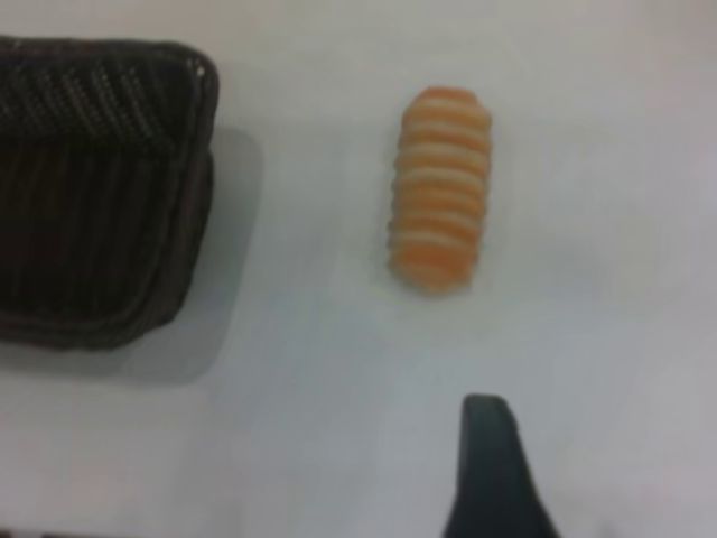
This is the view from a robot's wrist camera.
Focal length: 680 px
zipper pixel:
not in the image
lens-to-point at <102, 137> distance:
49.1 centimetres
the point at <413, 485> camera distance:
40.6 centimetres
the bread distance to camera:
42.8 centimetres
